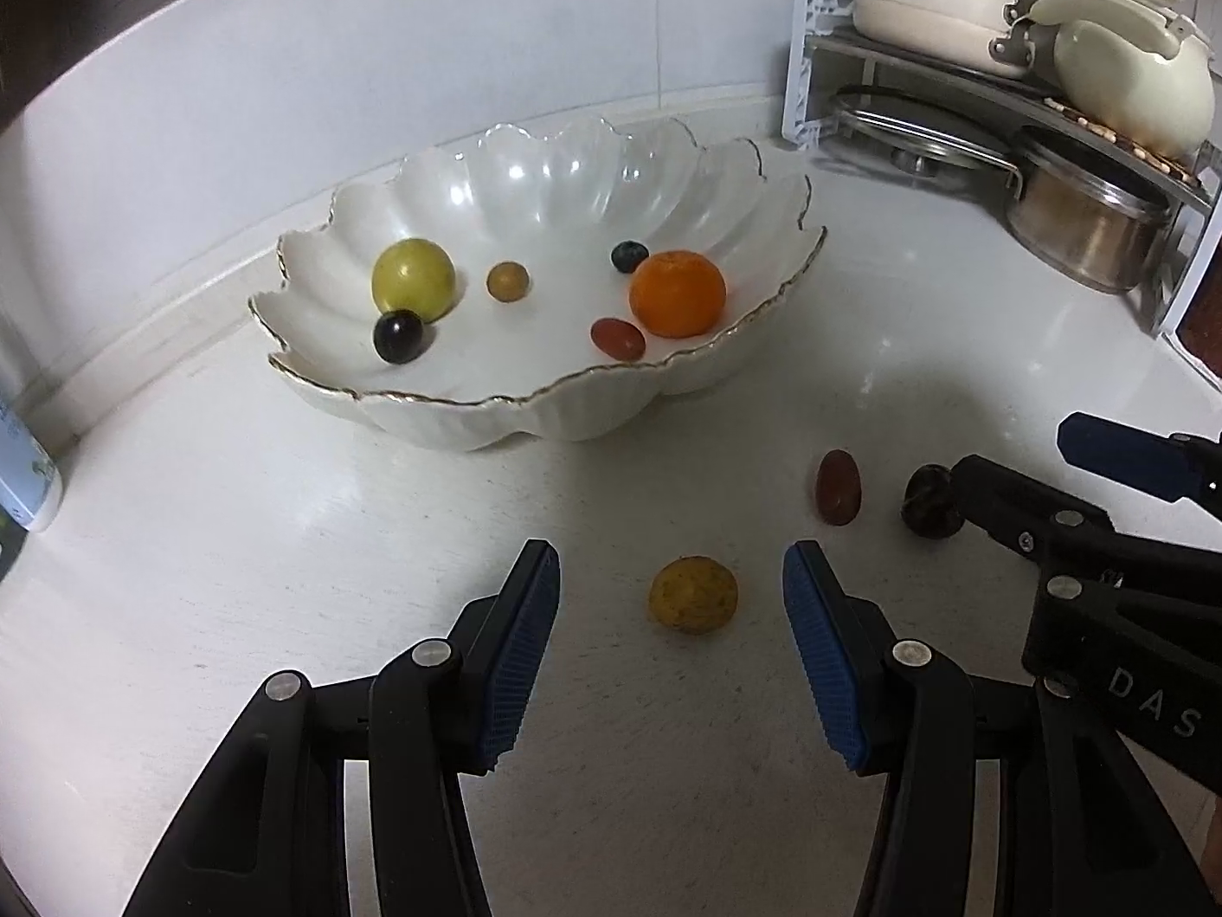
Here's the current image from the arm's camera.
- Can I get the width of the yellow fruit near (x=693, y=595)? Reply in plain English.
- Probably around 2.7cm.
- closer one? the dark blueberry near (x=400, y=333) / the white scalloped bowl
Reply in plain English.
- It looks like the dark blueberry is nearer.
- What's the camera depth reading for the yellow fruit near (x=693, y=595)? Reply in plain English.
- Roughly 15.7cm.
